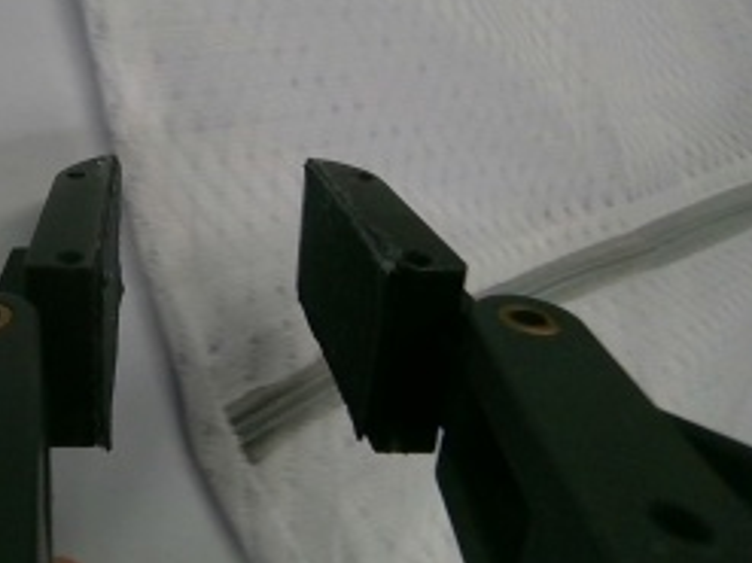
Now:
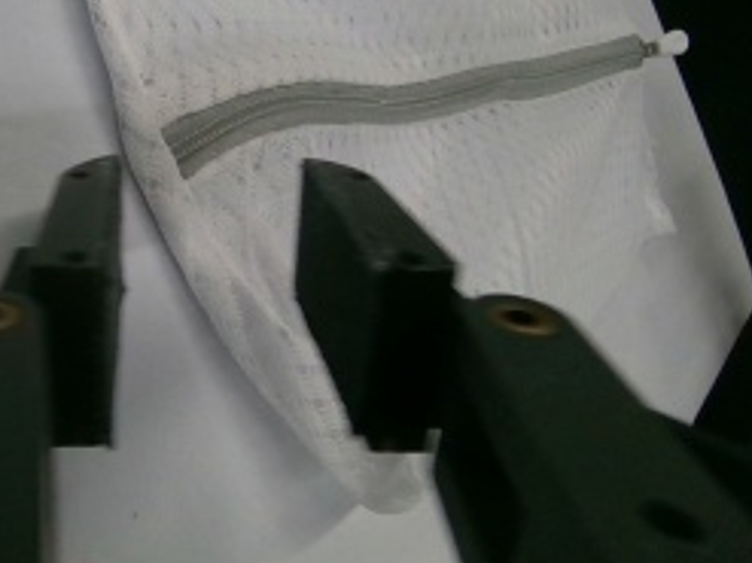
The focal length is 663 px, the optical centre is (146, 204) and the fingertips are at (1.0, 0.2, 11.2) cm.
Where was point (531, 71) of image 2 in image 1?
[675, 227]
